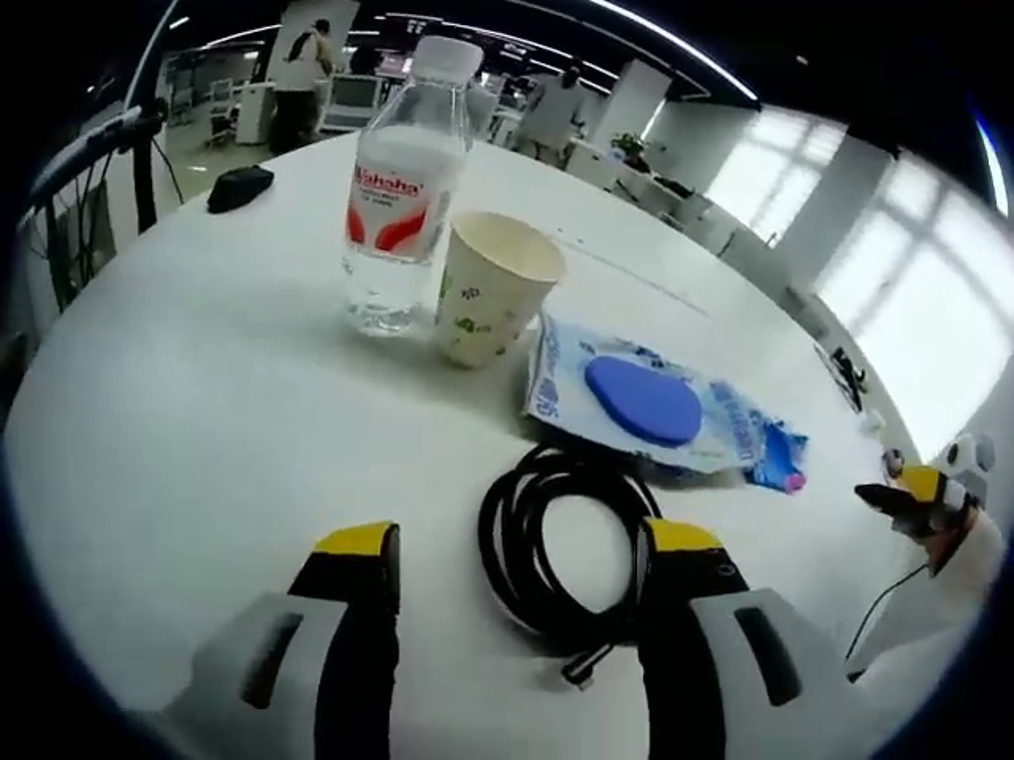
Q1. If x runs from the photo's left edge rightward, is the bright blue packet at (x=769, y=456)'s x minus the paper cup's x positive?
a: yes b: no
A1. a

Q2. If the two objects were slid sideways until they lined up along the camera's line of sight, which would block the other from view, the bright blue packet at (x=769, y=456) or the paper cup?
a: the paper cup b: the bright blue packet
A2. a

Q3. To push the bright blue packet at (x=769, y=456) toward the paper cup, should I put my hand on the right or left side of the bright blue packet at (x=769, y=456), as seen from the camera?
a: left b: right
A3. b

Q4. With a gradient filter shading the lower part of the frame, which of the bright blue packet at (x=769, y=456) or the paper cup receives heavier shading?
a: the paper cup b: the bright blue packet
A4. b

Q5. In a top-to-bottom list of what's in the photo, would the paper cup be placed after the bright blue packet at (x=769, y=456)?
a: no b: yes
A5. a

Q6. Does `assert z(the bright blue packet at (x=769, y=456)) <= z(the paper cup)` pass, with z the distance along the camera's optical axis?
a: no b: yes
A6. a

